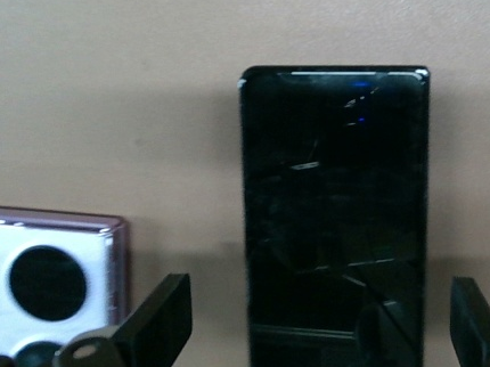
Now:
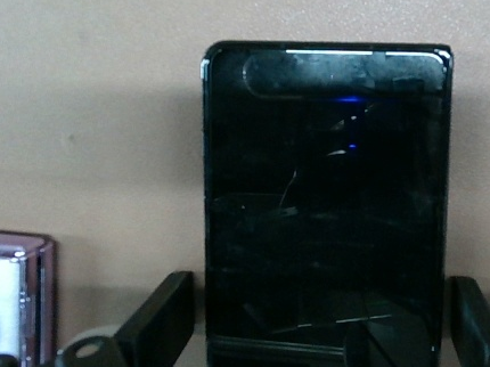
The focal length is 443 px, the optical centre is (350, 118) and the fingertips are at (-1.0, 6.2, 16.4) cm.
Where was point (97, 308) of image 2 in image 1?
[160, 271]
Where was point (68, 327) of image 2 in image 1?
[139, 286]
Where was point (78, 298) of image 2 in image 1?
[145, 263]
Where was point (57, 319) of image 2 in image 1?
[130, 280]
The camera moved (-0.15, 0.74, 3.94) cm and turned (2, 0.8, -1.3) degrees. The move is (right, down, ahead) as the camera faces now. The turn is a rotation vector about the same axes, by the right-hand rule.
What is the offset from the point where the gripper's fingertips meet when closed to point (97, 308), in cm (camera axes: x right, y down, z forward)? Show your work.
Same point in image 1: (160, 271)
Lens distortion: small
Corrected for the turn = (160, 271) rotated by (-2, -0.8, 1.3) degrees = (146, 285)
Disparity in x = 146 - 97 = 49 px
Pixels from centre = 146 - 350 = -204 px
Depth = (focal length × move right - pixels from centre × move ahead) / disparity = (443 × (-0.15) - (-204) × 3.94) / 49 = (-66.45 - (-803.76)) / 49 = 737.31 / 49 = 15.0 cm
Right of the camera = (x - centre x) × depth / focal length = (97 - 350) × 15.0 / 443 = -8.6 cm
Down from the camera = (y - centre y) × depth / focal length = (308 - 118) × 15.0 / 443 = 6.4 cm
From the fingertips = (right, down, depth) - fingertips = (-8.6, 6.4, 15.0) - (-1.0, 6.2, 16.4) = (-7.6, 0.2, -1.4) cm
Between the fingers? no
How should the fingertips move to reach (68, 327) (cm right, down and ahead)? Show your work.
Same point in image 1: (139, 286)
Lens distortion: small
Corrected for the turn = (139, 286) rotated by (-2, -0.8, 1.3) degrees = (124, 300)
Disparity in x = 124 - 68 = 56 px
Pixels from centre = 124 - 350 = -226 px
Depth = (focal length × move right - pixels from centre × move ahead) / disparity = (443 × (-0.15) - (-226) × 3.94) / 56 = (-66.45 - (-890.44)) / 56 = 823.99 / 56 = 14.7 cm
Right of the camera = (x - centre x) × depth / focal length = (68 - 350) × 14.7 / 443 = -9.4 cm
Down from the camera = (y - centre y) × depth / focal length = (327 - 118) × 14.7 / 443 = 6.9 cm
From the fingertips = (right, down, depth) - fingertips = (-9.4, 6.9, 14.7) - (-1.0, 6.2, 16.4) = (-8.4, 0.7, -1.7) cm
Between the fingers? no
